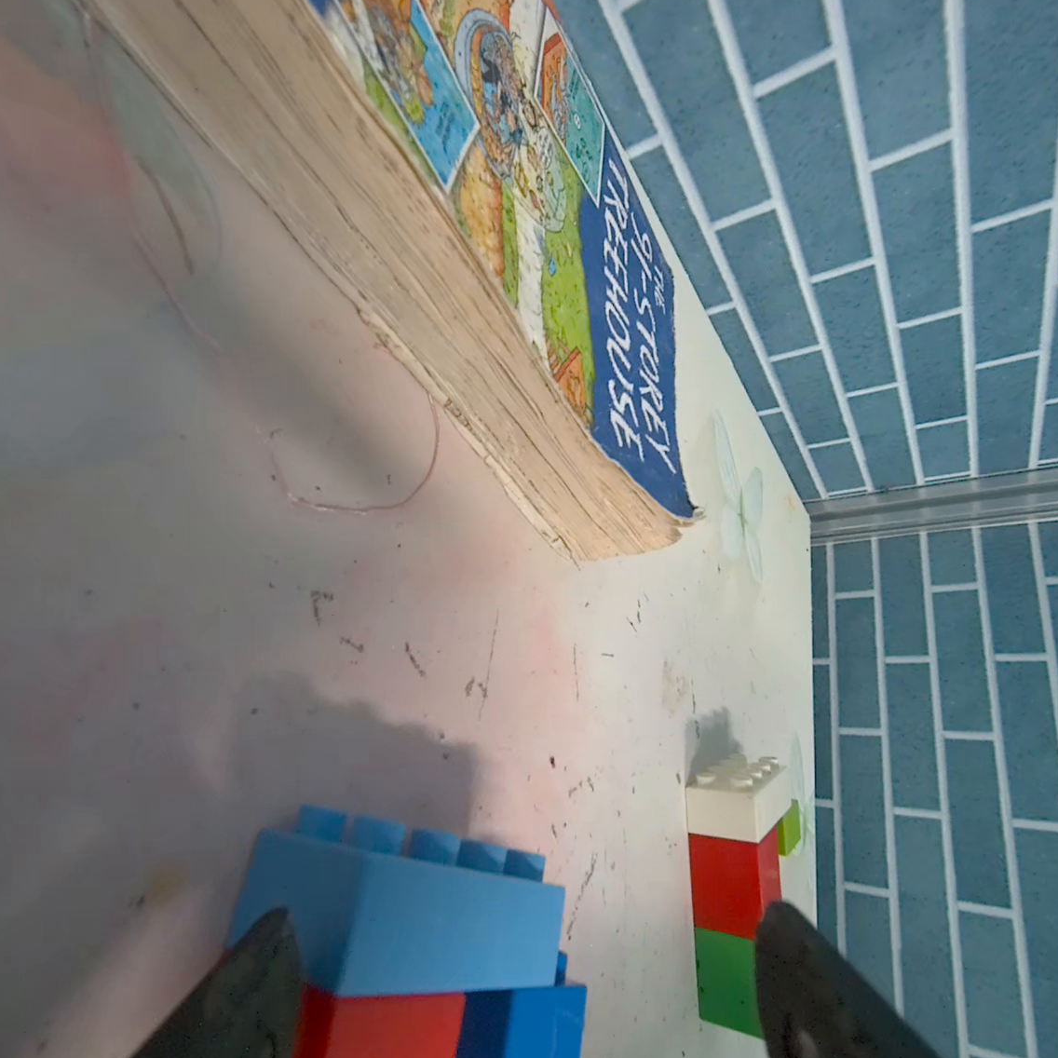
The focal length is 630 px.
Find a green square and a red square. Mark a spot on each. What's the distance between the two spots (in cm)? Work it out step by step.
Green square: at (725, 955), depth: about 26.9 cm
Red square: at (737, 885), depth: about 27.0 cm
Offset in the image plane: about 2.8 cm
Depth offset = 27.0 - 26.9 = 0.1 cm
Distance = sqrt(offset in the image plane^2 + depth offset^2) = sqrt(2.8^2 + 0.1^2) = 2.8 cm
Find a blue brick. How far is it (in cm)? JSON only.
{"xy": [1016, 16], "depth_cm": 26.2}
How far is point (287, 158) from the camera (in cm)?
11.6
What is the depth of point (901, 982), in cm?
50.1
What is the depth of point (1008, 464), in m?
0.55
